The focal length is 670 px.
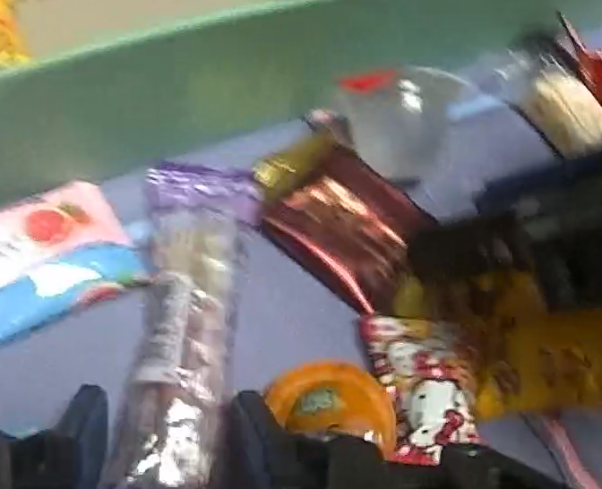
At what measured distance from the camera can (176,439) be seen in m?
0.143

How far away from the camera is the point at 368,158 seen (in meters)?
0.224

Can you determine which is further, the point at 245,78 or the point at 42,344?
the point at 245,78

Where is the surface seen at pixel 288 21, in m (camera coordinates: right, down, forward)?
(-0.002, -0.067, 0.193)

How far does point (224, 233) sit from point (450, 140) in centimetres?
11.3

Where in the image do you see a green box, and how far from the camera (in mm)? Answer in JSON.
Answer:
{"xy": [69, 100], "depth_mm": 166}

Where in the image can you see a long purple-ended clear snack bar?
(185,316)

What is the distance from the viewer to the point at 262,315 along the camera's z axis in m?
0.194

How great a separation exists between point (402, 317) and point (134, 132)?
9.7 cm

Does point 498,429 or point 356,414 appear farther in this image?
point 498,429

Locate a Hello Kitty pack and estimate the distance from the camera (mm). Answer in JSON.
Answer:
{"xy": [424, 397], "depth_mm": 175}

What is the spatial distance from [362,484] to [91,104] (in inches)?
5.07

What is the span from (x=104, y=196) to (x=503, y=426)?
0.470ft

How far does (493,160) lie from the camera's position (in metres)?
0.259

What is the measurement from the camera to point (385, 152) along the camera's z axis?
0.223 m

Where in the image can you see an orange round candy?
(329, 404)

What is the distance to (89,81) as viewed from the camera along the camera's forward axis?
16.5 centimetres

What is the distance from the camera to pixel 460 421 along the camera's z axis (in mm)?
172

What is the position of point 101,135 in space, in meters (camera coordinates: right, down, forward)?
(-0.057, -0.032, 0.186)

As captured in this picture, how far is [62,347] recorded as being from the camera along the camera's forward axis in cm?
17.2
